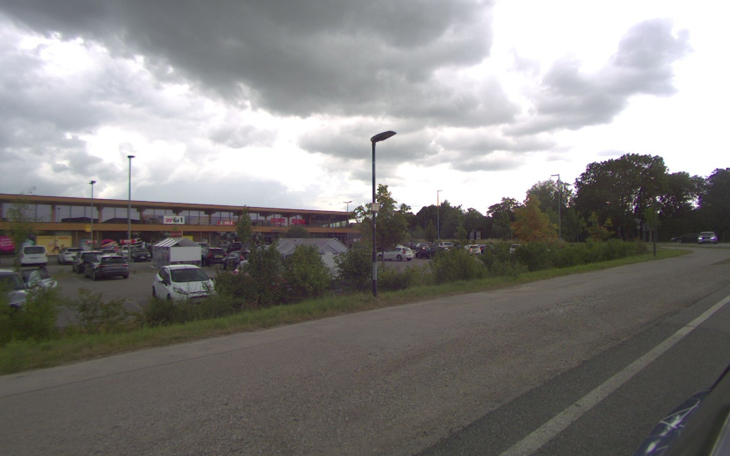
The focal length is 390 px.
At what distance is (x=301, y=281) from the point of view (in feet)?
38.2

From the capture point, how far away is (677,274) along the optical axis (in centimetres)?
1484

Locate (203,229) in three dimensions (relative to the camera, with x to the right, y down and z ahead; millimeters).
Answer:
(-26322, 183, 63246)

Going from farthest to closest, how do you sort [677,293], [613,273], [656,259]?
[656,259]
[613,273]
[677,293]

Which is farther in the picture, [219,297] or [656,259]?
[656,259]

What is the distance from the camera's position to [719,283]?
1139 cm

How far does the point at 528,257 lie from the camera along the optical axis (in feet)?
70.7

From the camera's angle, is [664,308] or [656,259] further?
[656,259]

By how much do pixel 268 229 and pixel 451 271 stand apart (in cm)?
5848

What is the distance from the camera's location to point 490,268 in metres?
22.2

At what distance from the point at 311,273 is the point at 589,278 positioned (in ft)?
31.9

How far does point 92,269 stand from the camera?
22.9 metres

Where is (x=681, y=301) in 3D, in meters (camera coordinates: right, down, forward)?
(6.77, 1.52, 8.61)

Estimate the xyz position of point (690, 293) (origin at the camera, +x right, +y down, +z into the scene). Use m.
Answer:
(7.71, 1.50, 9.54)

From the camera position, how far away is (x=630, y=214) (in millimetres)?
70786

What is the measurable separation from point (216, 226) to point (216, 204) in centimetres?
778

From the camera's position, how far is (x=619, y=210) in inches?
2915

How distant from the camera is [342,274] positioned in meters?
13.6

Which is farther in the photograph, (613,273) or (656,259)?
(656,259)

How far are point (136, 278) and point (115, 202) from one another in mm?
45348

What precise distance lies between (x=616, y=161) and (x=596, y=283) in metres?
76.0

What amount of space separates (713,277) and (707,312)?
8.07 m

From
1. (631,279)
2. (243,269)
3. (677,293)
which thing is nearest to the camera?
(677,293)
